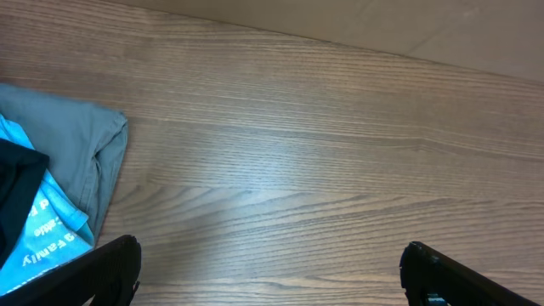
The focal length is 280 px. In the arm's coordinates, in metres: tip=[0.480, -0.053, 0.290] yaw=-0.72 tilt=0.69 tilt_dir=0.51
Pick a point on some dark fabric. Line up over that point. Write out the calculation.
Dark fabric: pixel (23, 162)
Spot straight below the gripper: (213, 217)
Gap right in the picture ≈ -0.171 m
Gap up in the picture ≈ 0.051 m
Picture right, in the arm's axes = (cos(yaw), sin(yaw)) = (cos(-0.72), sin(-0.72)) = (0.752, -0.659)
Picture up, in the arm's axes = (-sin(yaw), cos(yaw)) = (0.659, 0.752)
Move = gap right · picture right + gap up · picture up = -0.171 · (0.752, -0.659) + 0.051 · (0.659, 0.752) = (-0.095, 0.151) m
Target = tip + move = (0.480, -0.053) + (-0.095, 0.151) = (0.385, 0.098) m
Length of the move = √((-0.095)² + 0.151²) = 0.178 m
Lined up before the move (within 0.02 m)? 0.178 ≥ 0.02, so no
